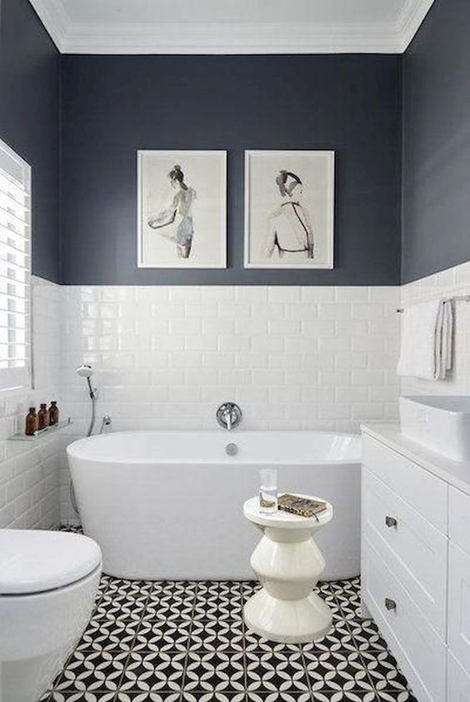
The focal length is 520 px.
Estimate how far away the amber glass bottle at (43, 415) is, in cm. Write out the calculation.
Opposite edges: (42, 403), (42, 430)
Physical size ≈ 14.9 cm
Size in the image = 430 − 403 = 27 px
Distance from the camera = focal length × physical size / size in the image = 520 × 14.9 / 27 = 287.0 cm
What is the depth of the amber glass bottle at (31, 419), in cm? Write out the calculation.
Opposite edges: (32, 406), (30, 436)
Physical size ≈ 15.9 cm
Size in the image = √((32 − 30)² + (436 − 406)²) = 30 px
Distance from the camera = focal length × physical size / size in the image = 520 × 15.9 / 30 = 275.6 cm
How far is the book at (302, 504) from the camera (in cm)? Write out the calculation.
Opposite edges: (277, 499), (326, 509)
Physical size ≈ 22.8 cm
Size in the image = √((326 − 277)² + (509 − 499)²) = 50 px
Distance from the camera = focal length × physical size / size in the image = 520 × 22.8 / 50 = 237.1 cm
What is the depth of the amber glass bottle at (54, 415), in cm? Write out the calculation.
Opposite edges: (53, 400), (54, 426)
Physical size ≈ 15.0 cm
Size in the image = √((54 − 53)² + (426 − 400)²) = 26 px
Distance from the camera = focal length × physical size / size in the image = 520 × 15.0 / 26 = 300.0 cm
